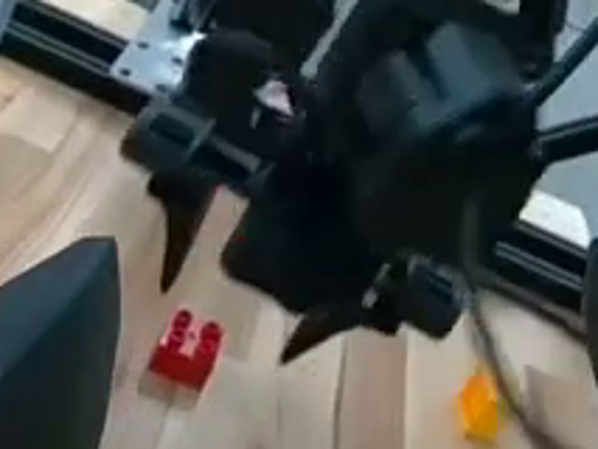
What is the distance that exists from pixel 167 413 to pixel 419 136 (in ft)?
0.748

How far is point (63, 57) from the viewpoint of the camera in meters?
0.667

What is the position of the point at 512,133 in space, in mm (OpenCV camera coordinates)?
(76, -33, 323)

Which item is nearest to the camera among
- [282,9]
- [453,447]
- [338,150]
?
[338,150]

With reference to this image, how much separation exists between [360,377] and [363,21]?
260 mm

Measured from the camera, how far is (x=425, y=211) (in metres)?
0.338

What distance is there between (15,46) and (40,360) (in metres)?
0.635

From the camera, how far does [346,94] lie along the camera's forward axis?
1.213 feet

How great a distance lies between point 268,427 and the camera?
1.626ft

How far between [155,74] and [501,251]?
0.301 metres

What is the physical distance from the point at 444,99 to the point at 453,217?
46 mm

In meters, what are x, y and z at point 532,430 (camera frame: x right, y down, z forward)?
(0.146, 0.127, 0.589)

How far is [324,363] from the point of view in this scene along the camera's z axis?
0.555m

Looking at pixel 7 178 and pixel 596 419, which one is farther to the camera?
pixel 596 419

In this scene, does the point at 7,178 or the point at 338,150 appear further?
the point at 7,178

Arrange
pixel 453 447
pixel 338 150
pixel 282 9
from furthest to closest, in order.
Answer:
pixel 282 9 > pixel 453 447 > pixel 338 150

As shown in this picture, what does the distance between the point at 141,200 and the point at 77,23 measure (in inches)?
7.42

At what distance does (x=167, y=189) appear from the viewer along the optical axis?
1.458ft

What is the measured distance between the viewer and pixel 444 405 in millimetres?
572

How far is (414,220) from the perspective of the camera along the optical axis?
33.9 centimetres

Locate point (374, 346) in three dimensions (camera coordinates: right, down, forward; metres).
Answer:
(0.047, 0.075, 0.587)

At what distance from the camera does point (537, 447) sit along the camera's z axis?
0.576 metres
